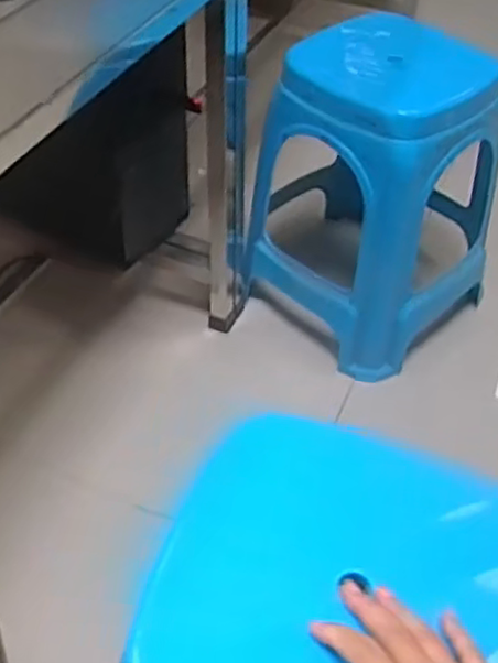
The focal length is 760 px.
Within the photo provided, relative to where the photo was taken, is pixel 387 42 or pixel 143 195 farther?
pixel 143 195

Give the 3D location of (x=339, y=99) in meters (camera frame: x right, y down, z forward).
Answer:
(0.126, -0.322, 1.049)

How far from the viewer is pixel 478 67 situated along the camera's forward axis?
41.73 inches

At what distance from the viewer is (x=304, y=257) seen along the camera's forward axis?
62.42 inches

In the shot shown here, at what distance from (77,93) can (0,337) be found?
674 millimetres

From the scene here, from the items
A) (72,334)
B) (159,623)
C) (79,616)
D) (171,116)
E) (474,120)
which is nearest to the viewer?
(159,623)

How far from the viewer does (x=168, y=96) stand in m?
1.160

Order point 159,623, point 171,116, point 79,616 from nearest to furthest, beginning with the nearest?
1. point 159,623
2. point 79,616
3. point 171,116

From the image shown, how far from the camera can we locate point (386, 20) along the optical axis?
1.088 m

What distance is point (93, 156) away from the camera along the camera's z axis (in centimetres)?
115.6

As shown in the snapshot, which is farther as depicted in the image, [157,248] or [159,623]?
[157,248]

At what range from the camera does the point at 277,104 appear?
45.46 inches

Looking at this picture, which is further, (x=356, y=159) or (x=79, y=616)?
(x=356, y=159)

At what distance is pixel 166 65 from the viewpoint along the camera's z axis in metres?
1.129

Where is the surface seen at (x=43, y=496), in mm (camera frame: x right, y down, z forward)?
(-291, 233, 1088)

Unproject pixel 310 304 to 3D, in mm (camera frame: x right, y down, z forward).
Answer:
(103, -46, 1281)

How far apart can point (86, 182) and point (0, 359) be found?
12.90 inches

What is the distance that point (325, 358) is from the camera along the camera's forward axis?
1297 mm

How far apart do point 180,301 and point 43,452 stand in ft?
1.266

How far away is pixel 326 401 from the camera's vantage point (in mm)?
1243

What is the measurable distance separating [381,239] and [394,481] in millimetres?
608

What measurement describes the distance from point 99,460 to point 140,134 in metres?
0.493

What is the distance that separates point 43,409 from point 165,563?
75.3 centimetres
